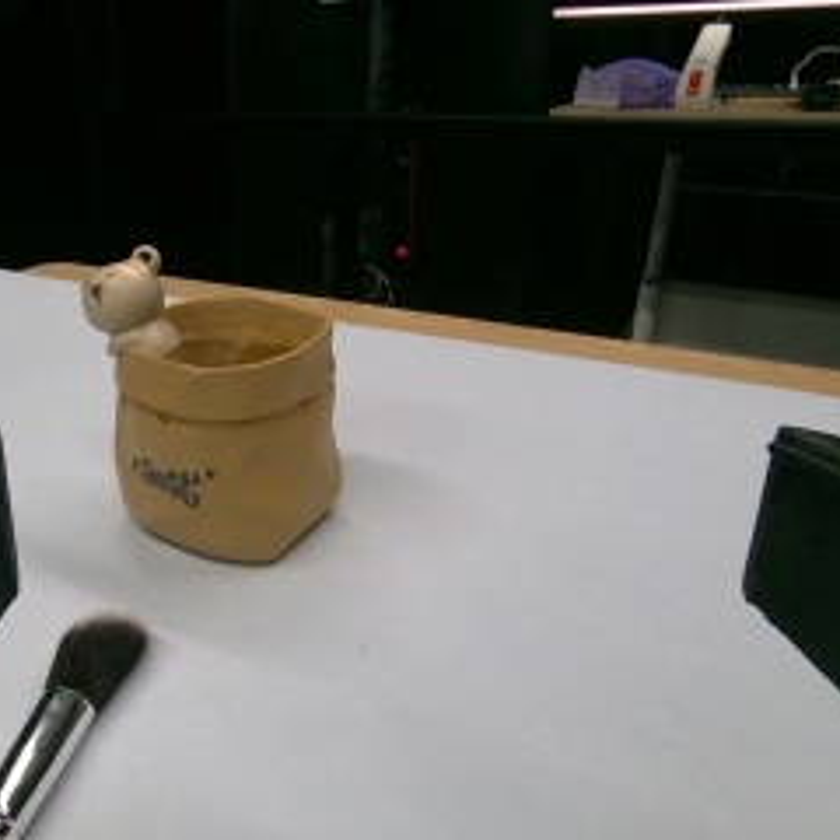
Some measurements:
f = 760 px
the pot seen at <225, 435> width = 7.5 cm
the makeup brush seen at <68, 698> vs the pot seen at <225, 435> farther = the pot
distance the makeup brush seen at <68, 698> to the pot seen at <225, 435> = 8.9 cm
